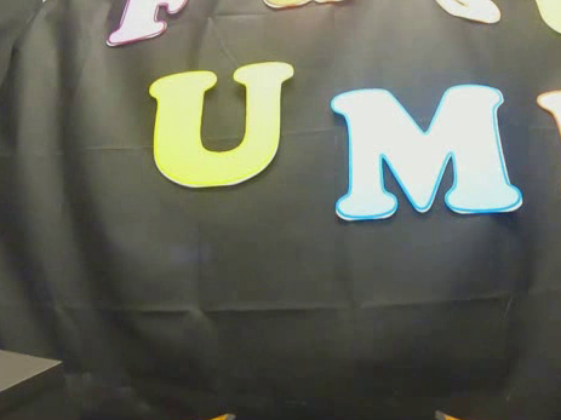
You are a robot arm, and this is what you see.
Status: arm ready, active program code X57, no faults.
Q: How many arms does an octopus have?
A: Eight arms
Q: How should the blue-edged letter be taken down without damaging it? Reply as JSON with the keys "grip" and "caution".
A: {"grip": "hold it gently by its edge", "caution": "peel it away slowly so that it doesn't bend or tear"}
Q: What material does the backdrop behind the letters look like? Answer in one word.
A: Cloth
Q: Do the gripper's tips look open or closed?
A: Open, with the tips apart
Q: Could you work out the distance between the black cloth wall at (335, 300) and the spot at pixel (545, 303)? (in inches)
A: Approximately 15.8 inches
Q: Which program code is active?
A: X57
Q: Is the spot at pixel (297, 32) more in the foreground than the spot at pixel (545, 303)?
A: No
